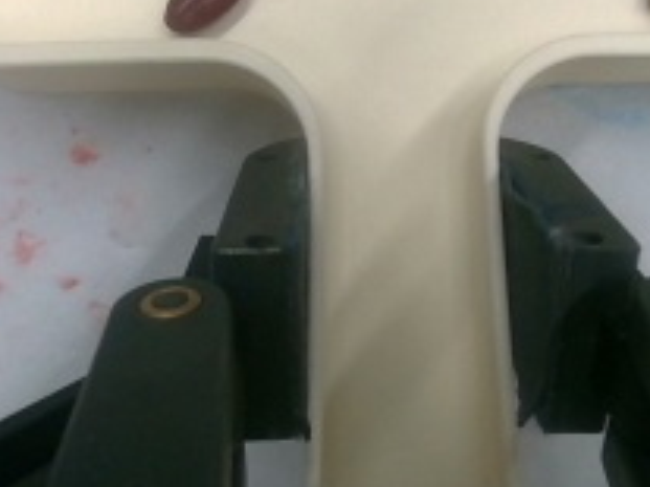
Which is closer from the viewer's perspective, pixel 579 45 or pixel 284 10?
pixel 579 45

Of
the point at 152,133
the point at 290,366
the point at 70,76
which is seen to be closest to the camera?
the point at 290,366

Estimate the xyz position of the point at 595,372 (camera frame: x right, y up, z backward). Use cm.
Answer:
(2.7, -1.3, -6.7)

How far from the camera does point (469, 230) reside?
0.095m

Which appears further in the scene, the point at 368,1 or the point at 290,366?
the point at 368,1

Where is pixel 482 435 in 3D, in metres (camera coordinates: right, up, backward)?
(0.022, -0.026, -0.093)

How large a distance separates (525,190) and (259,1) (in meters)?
0.054

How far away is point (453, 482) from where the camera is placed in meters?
0.094

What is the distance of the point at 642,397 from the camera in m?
0.061

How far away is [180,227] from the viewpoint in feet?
0.370

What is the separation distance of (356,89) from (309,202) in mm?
30

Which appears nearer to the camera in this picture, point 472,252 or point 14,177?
point 472,252

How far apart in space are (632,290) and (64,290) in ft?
0.286

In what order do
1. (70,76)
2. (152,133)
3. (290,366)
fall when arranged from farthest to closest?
(152,133) > (70,76) > (290,366)

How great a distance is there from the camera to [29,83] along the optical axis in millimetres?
96

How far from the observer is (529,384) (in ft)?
0.243

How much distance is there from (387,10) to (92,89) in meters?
0.045

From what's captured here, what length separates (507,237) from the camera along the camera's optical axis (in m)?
0.079

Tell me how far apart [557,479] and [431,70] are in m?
0.066

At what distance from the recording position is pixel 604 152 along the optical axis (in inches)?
4.30

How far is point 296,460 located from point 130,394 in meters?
0.055

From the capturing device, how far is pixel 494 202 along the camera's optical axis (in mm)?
82

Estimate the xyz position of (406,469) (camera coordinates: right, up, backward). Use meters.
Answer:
(0.011, -0.031, -0.094)
